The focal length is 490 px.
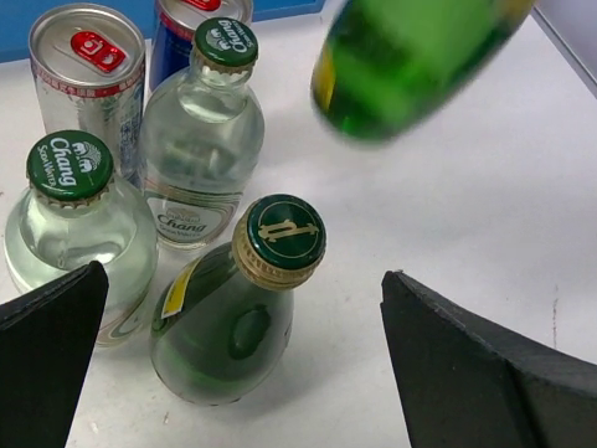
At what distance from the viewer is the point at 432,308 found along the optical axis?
0.367 feet

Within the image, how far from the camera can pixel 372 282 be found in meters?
0.37

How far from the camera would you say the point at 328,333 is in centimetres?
33.9

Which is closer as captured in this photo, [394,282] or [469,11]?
[394,282]

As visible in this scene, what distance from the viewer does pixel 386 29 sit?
18.7 centimetres

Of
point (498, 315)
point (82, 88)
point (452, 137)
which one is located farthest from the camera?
point (452, 137)

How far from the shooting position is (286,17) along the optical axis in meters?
0.46

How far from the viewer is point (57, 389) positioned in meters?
0.11

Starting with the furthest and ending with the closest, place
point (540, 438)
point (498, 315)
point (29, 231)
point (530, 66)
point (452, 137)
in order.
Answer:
1. point (530, 66)
2. point (452, 137)
3. point (498, 315)
4. point (29, 231)
5. point (540, 438)

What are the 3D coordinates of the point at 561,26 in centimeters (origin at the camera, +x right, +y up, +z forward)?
(34.9, 26.2, 66.6)

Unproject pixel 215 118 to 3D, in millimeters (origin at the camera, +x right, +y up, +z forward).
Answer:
(-38, 48, 220)

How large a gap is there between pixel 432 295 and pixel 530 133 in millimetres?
445

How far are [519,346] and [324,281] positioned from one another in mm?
265

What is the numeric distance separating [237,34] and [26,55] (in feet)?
0.79

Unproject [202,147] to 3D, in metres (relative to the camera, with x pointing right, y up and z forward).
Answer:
(-0.045, 0.036, 0.227)

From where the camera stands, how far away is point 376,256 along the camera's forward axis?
379 millimetres

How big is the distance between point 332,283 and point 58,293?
0.26 m

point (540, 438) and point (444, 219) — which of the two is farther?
point (444, 219)

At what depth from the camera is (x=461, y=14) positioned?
6.85 inches

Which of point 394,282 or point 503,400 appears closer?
point 503,400

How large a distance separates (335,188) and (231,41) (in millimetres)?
210

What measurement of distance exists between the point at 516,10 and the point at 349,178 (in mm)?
235

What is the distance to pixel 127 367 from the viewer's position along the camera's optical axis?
28.5 centimetres
